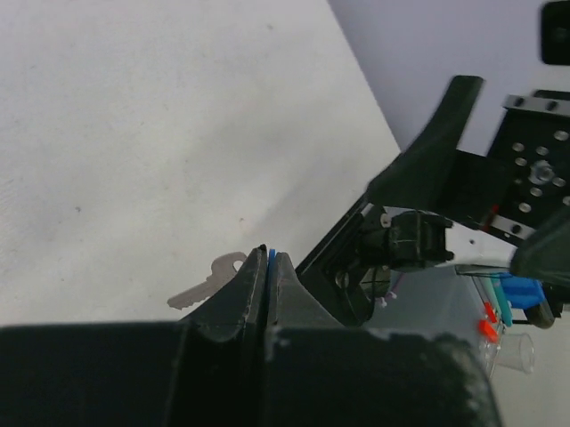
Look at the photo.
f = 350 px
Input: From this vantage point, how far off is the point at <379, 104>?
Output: The depth is 76.2 cm.
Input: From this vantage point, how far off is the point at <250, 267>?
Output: The depth is 12.0 cm.
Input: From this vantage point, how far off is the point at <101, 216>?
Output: The depth is 35.3 cm.
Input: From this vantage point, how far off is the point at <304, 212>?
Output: The depth is 53.3 cm.
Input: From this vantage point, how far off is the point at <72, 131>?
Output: The depth is 34.7 cm.
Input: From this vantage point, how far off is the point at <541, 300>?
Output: The depth is 95.7 cm.
